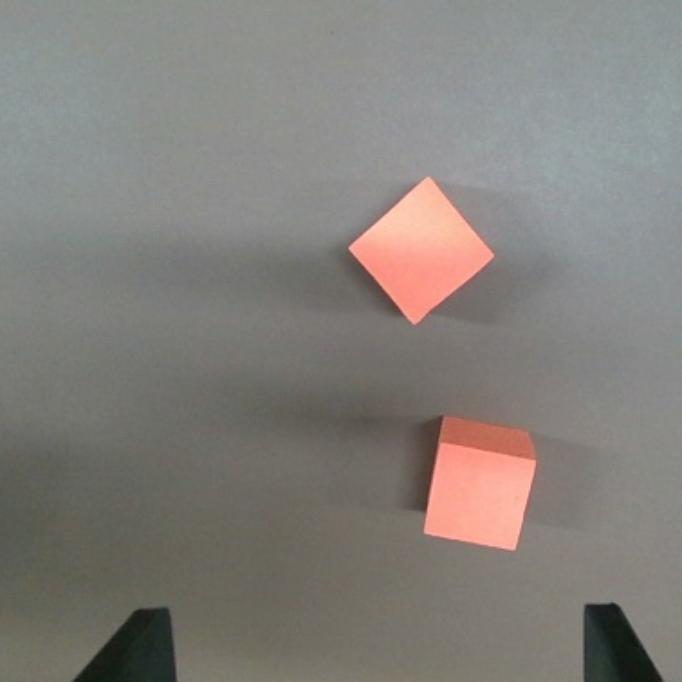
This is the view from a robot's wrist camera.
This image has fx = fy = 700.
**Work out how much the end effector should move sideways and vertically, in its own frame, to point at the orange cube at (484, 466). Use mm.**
49 millimetres to the right; 34 millimetres down

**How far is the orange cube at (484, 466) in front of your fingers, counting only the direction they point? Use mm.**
258 millimetres

